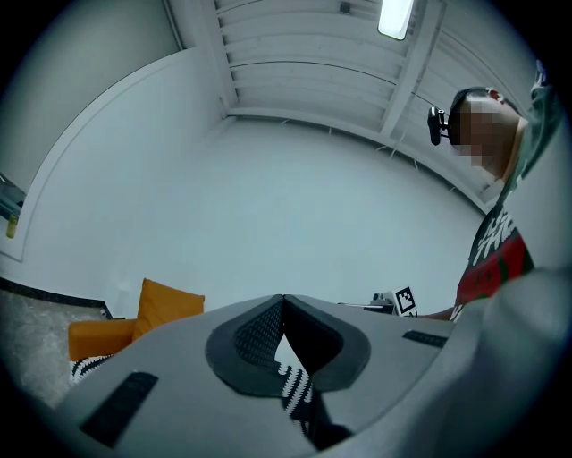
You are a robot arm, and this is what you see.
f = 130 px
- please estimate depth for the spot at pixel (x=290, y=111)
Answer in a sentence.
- The distance between the lens and the spot at pixel (x=290, y=111) is 115.2 centimeters.
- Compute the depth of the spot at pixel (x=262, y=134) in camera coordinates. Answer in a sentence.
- The estimated depth of the spot at pixel (x=262, y=134) from the camera is 126.2 centimeters.
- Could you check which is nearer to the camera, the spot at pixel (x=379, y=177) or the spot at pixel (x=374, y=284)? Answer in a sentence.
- Between the spot at pixel (x=379, y=177) and the spot at pixel (x=374, y=284), the one that comes first in depth is the spot at pixel (x=374, y=284).
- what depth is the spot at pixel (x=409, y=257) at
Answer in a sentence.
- From the look of it, the spot at pixel (x=409, y=257) is 82.9 centimeters from the camera.
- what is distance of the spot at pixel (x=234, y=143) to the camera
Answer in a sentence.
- Along the camera's viewing axis, the spot at pixel (x=234, y=143) is 121.2 centimeters out.
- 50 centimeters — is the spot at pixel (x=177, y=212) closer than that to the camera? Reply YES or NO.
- NO
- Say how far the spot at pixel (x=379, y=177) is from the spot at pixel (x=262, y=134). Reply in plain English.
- Straight-line distance, the spot at pixel (x=379, y=177) to the spot at pixel (x=262, y=134): 126.6 centimeters.
